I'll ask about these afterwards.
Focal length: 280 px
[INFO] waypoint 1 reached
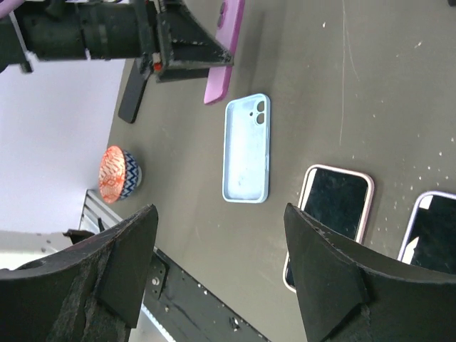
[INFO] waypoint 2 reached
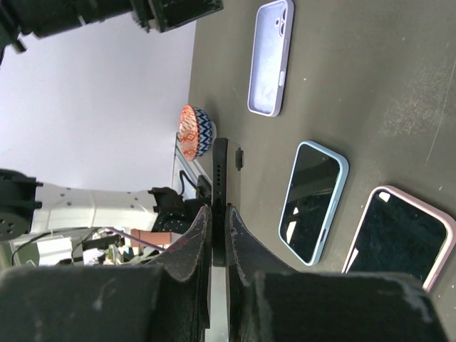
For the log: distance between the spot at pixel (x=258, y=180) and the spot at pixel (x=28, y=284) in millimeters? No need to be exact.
441mm.

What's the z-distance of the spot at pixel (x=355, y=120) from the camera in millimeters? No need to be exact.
289mm.

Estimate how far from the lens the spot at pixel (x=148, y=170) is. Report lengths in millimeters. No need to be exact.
859mm.

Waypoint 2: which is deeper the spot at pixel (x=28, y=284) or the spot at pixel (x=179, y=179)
The spot at pixel (x=179, y=179).

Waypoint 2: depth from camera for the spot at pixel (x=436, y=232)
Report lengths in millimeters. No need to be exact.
219mm.

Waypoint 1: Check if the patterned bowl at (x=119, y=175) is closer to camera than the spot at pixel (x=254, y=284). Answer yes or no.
No.

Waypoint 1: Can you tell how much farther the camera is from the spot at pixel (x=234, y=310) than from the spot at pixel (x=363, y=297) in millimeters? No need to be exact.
332mm.

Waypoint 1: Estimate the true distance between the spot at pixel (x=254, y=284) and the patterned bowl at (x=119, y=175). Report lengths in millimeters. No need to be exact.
337mm.

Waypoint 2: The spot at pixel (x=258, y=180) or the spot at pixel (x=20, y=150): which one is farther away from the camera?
The spot at pixel (x=20, y=150).

